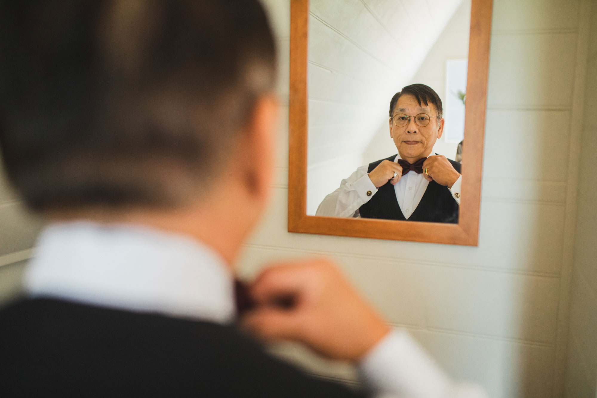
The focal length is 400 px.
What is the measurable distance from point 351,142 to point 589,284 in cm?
76

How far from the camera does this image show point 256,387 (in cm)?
28

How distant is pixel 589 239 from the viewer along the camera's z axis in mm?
1024

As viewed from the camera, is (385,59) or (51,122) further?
(385,59)

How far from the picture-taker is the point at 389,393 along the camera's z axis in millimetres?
414

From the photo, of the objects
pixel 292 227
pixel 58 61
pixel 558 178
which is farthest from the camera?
pixel 292 227

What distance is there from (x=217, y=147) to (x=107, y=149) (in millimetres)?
83

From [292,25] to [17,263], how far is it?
3.86ft

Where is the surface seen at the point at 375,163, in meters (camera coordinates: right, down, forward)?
(0.26, -0.12, 1.34)

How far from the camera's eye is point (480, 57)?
47.0 inches

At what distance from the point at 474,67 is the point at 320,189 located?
62 cm

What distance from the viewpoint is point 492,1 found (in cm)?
117

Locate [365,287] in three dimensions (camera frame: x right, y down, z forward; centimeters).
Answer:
(24, 31, 141)

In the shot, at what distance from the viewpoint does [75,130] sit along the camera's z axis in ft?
1.02

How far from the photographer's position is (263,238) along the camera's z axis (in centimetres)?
151

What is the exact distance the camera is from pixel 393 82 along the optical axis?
4.17 ft

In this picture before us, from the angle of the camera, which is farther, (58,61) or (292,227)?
(292,227)

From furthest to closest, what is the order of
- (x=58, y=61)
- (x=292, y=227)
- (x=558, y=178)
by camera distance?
(x=292, y=227)
(x=558, y=178)
(x=58, y=61)

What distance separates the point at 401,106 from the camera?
1.28 metres

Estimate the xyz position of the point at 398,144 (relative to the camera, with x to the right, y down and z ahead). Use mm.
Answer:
(328, -178, 1303)

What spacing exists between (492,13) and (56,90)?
126cm

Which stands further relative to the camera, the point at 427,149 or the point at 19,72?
the point at 427,149

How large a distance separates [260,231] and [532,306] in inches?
37.2
